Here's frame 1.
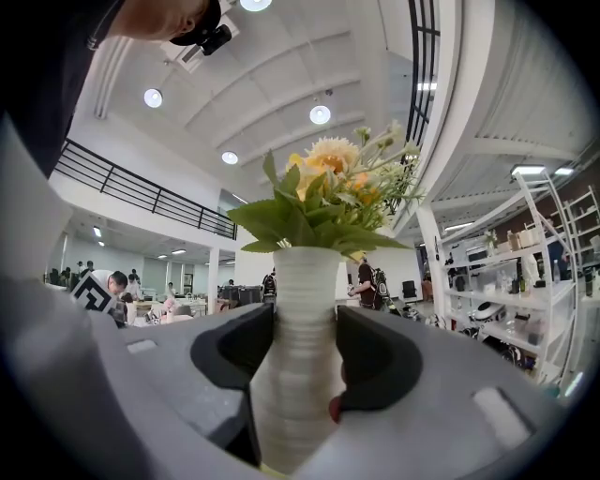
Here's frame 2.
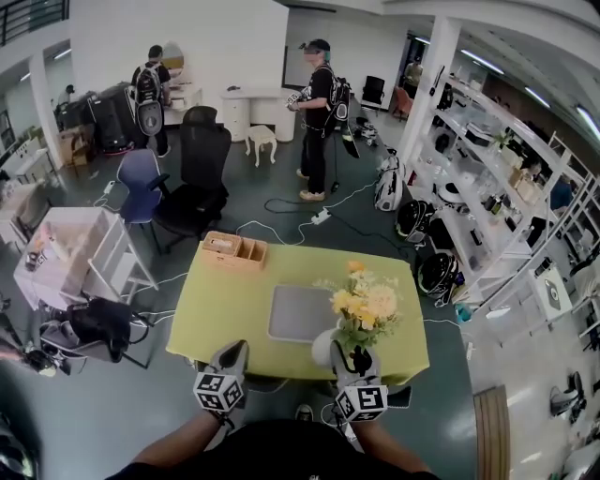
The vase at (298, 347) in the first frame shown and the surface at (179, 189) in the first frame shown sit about 17 feet from each other.
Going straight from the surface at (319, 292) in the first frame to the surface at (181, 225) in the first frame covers 16 feet.
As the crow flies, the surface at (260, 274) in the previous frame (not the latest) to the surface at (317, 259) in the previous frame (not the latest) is 15 feet.
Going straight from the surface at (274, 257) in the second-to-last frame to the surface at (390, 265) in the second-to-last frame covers 20 feet.
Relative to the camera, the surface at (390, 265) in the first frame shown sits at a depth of 16 feet.
